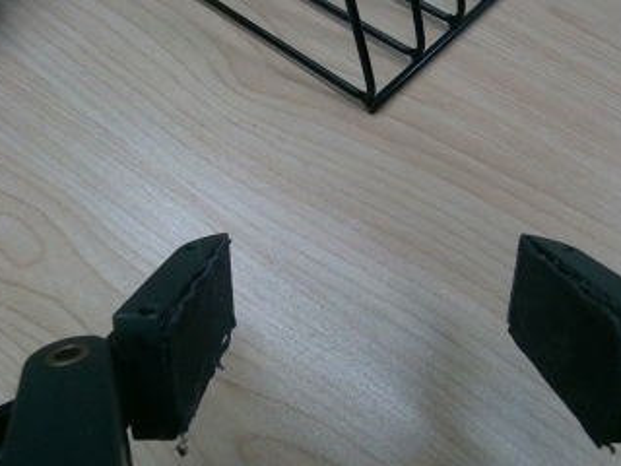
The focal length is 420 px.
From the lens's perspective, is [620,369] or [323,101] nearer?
[620,369]

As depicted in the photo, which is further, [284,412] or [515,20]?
[515,20]

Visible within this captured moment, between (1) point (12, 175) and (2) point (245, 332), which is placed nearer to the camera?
(2) point (245, 332)

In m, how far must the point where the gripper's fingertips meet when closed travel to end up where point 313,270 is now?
0.024

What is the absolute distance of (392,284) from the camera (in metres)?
0.128

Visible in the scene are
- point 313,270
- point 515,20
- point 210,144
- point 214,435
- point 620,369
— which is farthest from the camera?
point 515,20

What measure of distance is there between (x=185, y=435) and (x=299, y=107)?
0.116 m

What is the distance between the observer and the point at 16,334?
122mm

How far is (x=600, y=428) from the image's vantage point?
0.064 meters

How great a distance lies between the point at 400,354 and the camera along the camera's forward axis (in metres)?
0.119

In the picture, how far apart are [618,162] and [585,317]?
117mm

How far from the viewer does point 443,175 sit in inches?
5.80

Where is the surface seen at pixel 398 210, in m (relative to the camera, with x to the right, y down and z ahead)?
(0.030, -0.008, 0.141)

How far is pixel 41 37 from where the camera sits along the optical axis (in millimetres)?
177

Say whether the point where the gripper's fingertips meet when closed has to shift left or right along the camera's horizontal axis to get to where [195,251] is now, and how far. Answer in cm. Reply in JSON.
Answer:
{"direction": "left", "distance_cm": 3.9}

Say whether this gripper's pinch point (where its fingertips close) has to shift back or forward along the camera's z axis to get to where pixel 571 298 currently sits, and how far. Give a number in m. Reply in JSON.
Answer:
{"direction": "back", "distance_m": 0.042}

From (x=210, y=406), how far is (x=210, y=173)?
0.246ft

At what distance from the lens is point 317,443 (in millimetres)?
109

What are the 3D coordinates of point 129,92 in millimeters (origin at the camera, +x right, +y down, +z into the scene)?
(-69, -54, 164)

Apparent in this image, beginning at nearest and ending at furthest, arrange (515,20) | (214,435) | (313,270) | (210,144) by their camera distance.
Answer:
(214,435), (313,270), (210,144), (515,20)

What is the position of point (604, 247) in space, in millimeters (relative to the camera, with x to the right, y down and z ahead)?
(98, 5, 135)

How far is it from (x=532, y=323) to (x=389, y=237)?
0.059 m

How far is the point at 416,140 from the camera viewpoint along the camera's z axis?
155 millimetres

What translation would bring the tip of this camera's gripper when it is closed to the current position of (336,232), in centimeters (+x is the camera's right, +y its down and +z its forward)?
(-0.7, -0.7, 2.5)

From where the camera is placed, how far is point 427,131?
0.157m

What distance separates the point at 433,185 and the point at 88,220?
0.377 ft

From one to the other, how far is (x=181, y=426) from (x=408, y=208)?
98 mm
